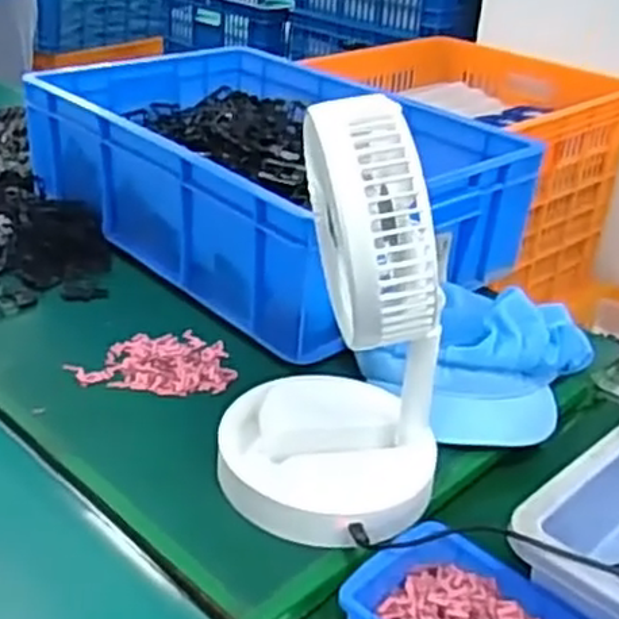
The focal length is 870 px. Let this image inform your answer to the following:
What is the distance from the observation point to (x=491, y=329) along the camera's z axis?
0.73m

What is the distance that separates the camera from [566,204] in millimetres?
1475

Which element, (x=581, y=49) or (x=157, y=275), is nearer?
(x=157, y=275)

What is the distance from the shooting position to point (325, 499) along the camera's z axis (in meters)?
0.61

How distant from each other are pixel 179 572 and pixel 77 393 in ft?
0.68

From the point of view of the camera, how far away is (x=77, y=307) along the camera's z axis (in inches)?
32.85

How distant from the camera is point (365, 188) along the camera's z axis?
486 millimetres

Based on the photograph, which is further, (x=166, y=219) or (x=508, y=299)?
(x=166, y=219)

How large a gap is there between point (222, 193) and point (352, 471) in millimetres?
277

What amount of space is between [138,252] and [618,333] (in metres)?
1.09

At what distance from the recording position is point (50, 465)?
64.7 centimetres

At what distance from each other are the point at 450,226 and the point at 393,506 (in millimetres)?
319

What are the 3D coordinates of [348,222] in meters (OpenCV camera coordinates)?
(0.021, -0.049, 0.485)

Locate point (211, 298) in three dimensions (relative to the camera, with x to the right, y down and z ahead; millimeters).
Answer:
(-96, -11, 847)

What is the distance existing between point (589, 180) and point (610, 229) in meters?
0.20

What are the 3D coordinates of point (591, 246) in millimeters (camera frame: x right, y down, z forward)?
(521, -118, 1634)

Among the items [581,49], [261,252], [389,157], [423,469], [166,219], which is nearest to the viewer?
[389,157]

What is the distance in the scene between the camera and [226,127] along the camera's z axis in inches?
41.31

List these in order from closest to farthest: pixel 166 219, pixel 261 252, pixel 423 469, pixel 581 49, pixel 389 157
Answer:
1. pixel 389 157
2. pixel 423 469
3. pixel 261 252
4. pixel 166 219
5. pixel 581 49

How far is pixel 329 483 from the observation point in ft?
2.04

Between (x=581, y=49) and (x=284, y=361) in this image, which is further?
(x=581, y=49)

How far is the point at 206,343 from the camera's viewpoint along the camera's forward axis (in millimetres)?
799

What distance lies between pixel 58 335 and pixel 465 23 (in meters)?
1.21
